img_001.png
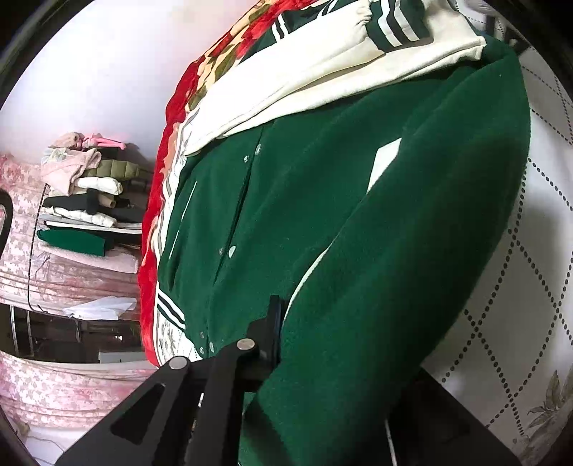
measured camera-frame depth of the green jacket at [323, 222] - 167 mm
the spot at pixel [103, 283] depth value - 1148 mm
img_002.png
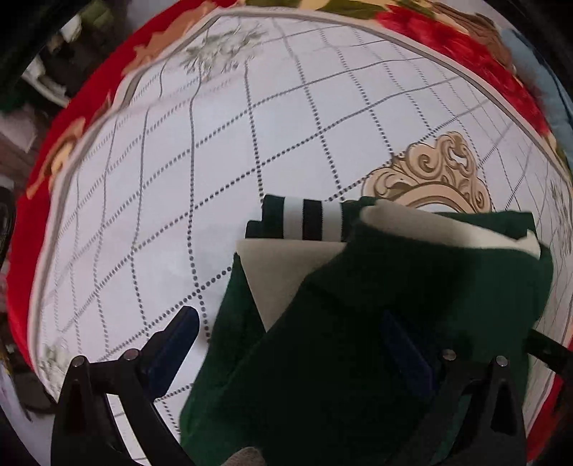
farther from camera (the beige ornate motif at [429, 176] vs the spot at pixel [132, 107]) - the spot at pixel [132, 107]
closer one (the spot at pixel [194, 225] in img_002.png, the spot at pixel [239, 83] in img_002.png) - the spot at pixel [194, 225] in img_002.png
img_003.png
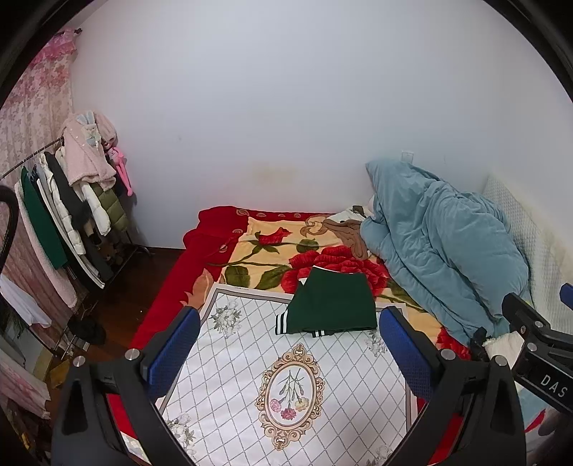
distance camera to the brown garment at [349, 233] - 1172 mm
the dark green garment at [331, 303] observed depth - 820 mm
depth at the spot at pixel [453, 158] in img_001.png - 78 mm
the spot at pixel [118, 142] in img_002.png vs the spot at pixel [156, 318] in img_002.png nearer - the spot at pixel [156, 318] in img_002.png
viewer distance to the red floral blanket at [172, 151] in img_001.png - 599 mm
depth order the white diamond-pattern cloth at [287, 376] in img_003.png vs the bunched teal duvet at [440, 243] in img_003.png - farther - the bunched teal duvet
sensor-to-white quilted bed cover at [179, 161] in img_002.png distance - 155 mm
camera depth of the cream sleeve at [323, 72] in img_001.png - 167 mm
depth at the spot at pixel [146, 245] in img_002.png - 144 mm
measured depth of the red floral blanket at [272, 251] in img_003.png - 1127 mm
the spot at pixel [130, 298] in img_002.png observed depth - 137 mm
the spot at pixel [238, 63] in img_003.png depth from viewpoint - 897 mm
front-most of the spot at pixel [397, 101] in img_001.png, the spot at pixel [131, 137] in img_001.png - the spot at pixel [397, 101] in img_001.png
